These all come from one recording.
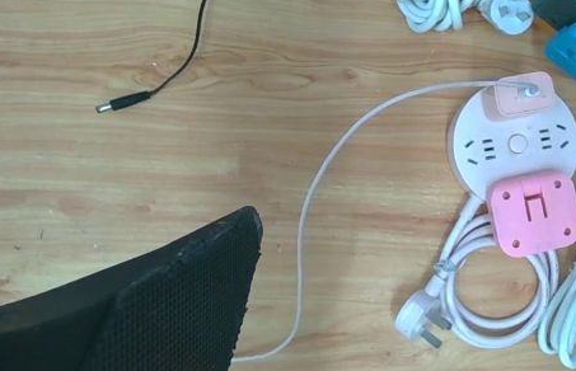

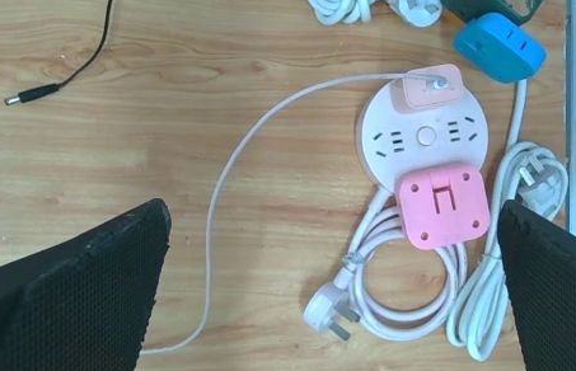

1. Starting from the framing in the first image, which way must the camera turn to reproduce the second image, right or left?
right
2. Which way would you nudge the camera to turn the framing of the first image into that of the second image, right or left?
right
